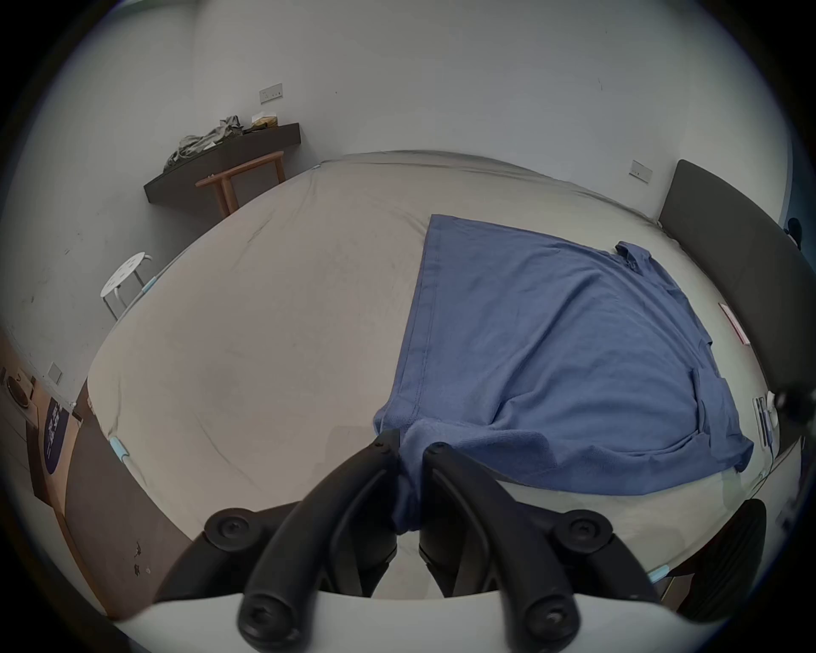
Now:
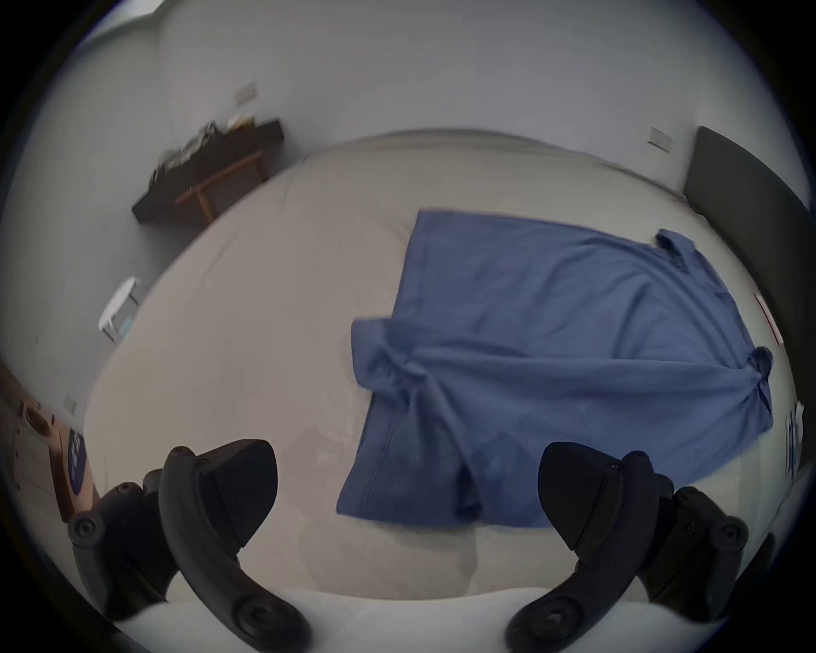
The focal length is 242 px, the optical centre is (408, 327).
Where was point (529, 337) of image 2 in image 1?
[508, 291]
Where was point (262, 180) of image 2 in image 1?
[279, 178]
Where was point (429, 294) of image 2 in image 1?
[442, 264]
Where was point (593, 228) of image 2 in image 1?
[561, 238]
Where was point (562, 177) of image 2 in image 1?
[543, 201]
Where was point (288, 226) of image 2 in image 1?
[324, 215]
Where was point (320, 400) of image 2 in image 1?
[372, 316]
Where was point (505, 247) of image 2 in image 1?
[493, 243]
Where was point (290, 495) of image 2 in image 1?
[349, 373]
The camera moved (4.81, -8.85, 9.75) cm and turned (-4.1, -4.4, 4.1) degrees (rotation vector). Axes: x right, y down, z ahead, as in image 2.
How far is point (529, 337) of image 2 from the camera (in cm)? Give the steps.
In image 1: (508, 291)
Lens distortion: too large to triangulate
Estimated depth ≈ 19.5 cm
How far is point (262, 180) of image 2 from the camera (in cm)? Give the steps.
In image 1: (279, 178)
Lens distortion: too large to triangulate
Estimated depth ≈ 85.7 cm
